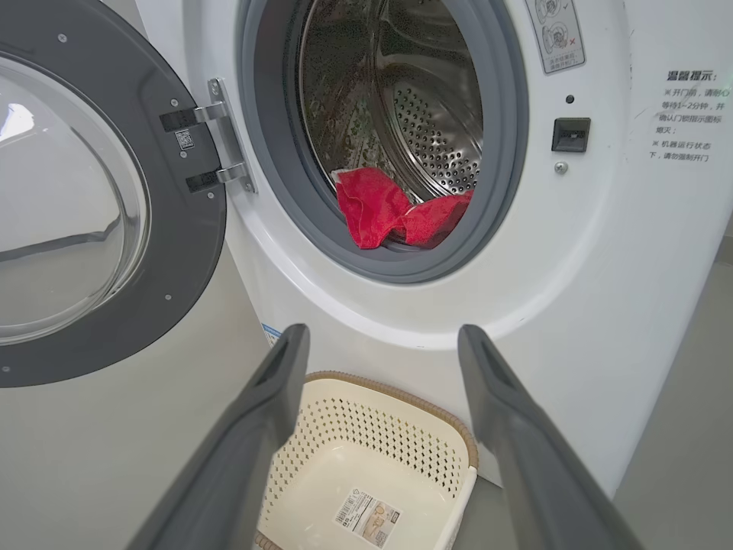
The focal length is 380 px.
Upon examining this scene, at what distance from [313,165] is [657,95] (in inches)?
14.83

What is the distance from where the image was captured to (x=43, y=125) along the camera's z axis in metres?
0.354

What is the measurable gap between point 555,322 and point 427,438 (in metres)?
0.250

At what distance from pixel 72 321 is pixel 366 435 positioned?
401mm

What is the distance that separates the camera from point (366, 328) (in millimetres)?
468

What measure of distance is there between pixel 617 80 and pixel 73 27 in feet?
1.481

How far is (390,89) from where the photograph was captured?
23.75 inches

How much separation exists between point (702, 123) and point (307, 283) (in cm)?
42.4

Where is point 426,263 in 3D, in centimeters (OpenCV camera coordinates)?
(5.8, -1.1, 36.4)

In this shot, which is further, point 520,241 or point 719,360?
point 719,360

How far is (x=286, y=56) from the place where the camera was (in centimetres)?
40.7

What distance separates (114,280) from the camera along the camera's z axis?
17.42 inches

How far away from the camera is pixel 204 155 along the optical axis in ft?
1.446

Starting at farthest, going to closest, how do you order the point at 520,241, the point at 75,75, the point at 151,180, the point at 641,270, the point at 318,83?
the point at 318,83
the point at 151,180
the point at 75,75
the point at 520,241
the point at 641,270

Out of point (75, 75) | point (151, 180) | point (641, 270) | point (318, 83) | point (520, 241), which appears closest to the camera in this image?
point (641, 270)

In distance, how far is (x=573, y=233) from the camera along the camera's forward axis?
259 mm

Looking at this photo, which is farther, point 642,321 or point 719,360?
point 719,360

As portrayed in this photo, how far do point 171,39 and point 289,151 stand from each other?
17.3 cm

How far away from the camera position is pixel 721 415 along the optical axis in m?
0.481

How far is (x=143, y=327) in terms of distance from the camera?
0.479m

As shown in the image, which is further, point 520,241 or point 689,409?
point 689,409

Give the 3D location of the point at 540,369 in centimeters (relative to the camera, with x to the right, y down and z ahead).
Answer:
(14.9, 8.1, 32.0)

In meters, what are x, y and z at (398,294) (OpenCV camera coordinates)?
(0.035, 0.022, 0.420)
